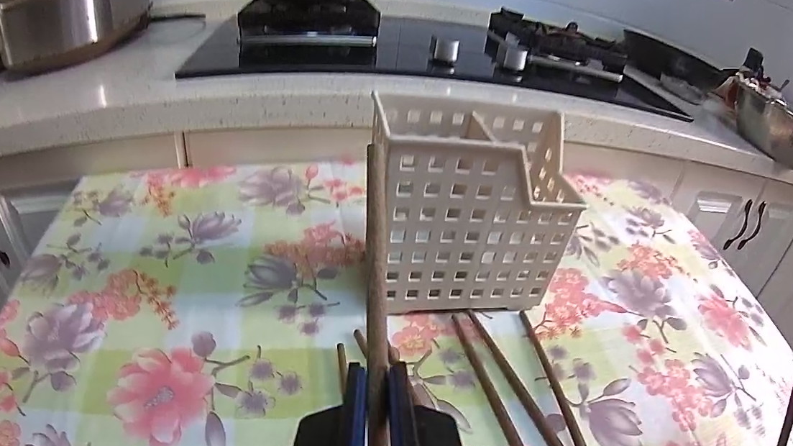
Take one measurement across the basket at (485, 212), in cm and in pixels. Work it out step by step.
Actual size ~ 15.6 cm
Opposite edges: (473, 309), (480, 104)
Size in the image = sqrt((480 - 473)**2 + (309 - 104)**2) = 205 px
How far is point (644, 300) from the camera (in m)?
0.377
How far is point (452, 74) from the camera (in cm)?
51.9
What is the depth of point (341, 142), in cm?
49.2
